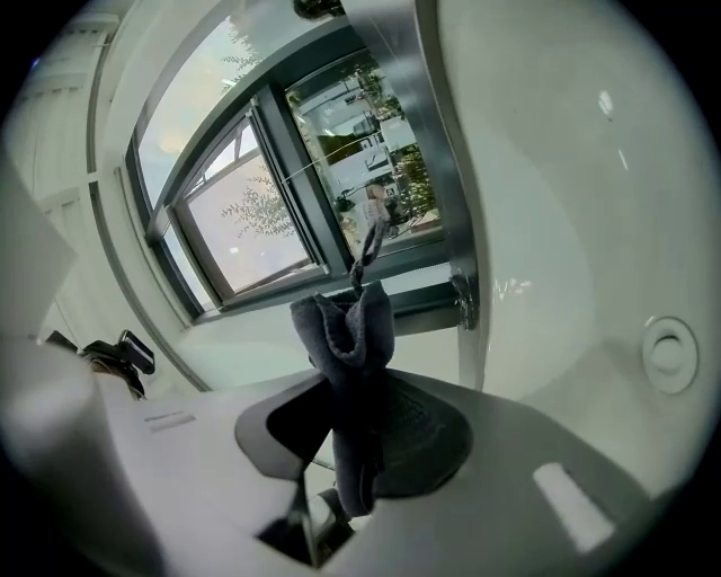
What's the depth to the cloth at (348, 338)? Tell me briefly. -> The depth at the cloth at (348, 338) is 9.4 cm.
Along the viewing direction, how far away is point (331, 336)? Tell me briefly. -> Along the camera's viewing axis, point (331, 336) is 9.0 cm out.
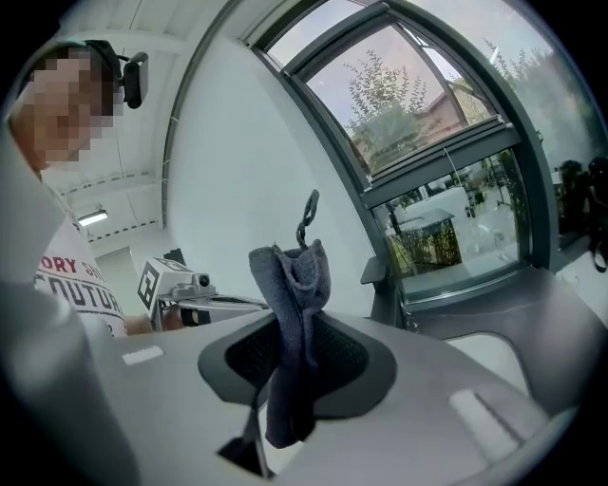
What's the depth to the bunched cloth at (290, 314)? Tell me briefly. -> The depth at the bunched cloth at (290, 314) is 9.0 cm.
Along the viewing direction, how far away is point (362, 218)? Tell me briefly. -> Along the camera's viewing axis, point (362, 218) is 54.1 cm out.
